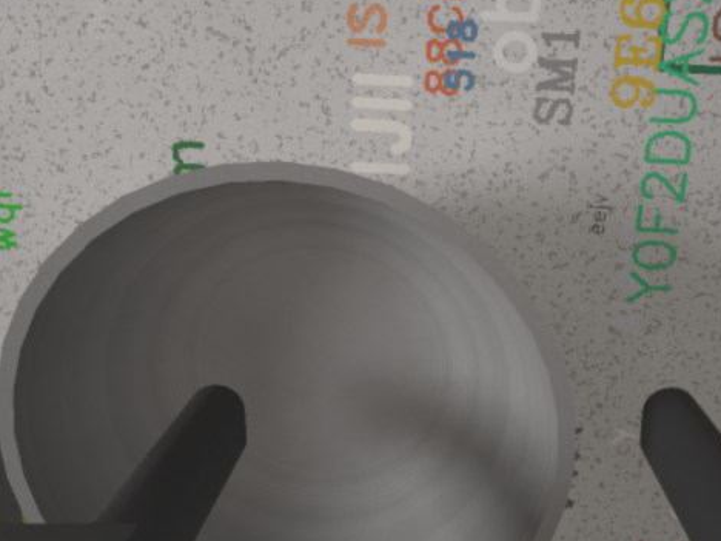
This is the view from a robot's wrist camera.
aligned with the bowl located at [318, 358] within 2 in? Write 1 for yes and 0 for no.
1
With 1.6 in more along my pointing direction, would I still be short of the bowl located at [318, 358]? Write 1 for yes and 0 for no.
0
